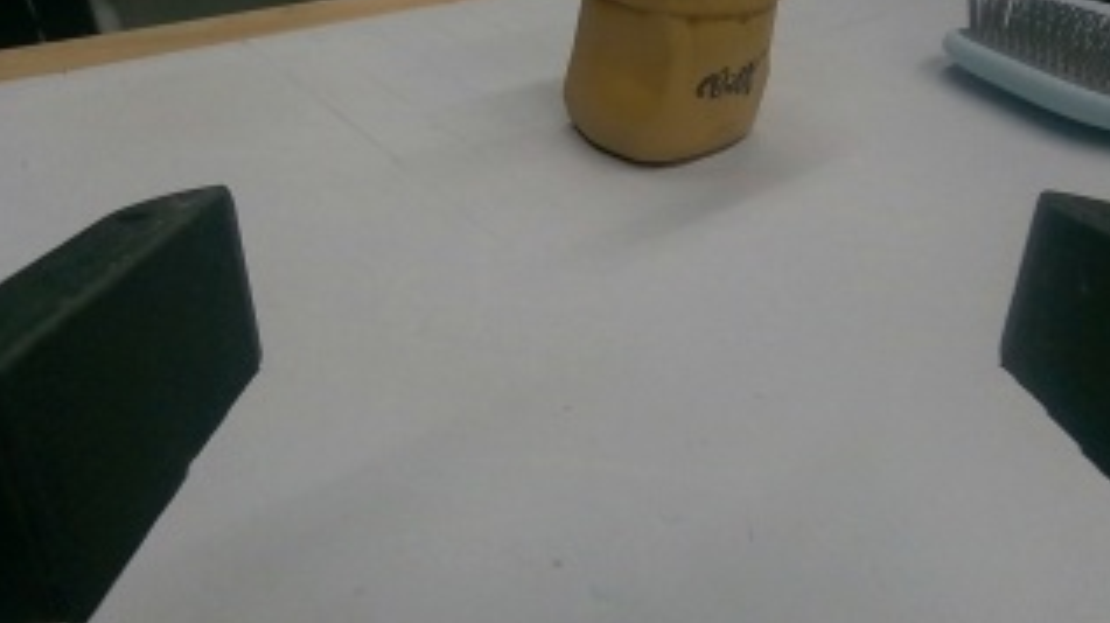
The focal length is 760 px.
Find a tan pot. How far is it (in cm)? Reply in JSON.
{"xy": [674, 50], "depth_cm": 27.2}
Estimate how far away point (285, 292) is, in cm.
22.3
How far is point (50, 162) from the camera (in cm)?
27.2
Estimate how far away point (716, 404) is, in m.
0.198
